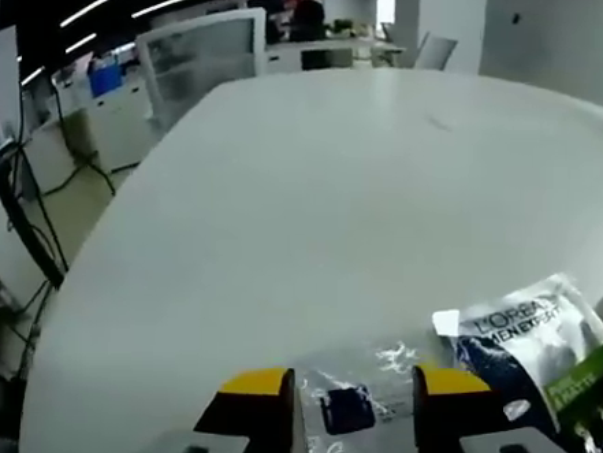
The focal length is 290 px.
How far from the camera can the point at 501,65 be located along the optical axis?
2.279 metres

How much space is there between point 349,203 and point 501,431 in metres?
0.201

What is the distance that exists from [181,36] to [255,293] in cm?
92.1

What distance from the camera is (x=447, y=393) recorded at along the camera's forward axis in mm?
69

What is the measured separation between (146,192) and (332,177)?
21.1 centimetres

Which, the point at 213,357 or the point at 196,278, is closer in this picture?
the point at 213,357

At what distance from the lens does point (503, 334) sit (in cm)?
11.8

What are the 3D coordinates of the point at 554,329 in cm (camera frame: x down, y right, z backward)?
(5.9, 14.2, -11.1)

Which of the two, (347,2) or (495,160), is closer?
(495,160)

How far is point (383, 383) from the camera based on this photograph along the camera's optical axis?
11.8 centimetres

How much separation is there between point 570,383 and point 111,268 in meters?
0.327

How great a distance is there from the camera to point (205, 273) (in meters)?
0.191

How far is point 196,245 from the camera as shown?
0.214 metres

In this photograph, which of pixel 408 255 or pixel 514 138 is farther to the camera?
pixel 514 138

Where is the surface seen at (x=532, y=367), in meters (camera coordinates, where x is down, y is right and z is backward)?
(0.072, 0.113, -0.099)

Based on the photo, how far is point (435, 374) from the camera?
0.270ft

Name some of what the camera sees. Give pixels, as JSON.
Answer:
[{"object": "clear sachet", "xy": [353, 415]}]

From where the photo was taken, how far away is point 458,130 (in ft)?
1.150
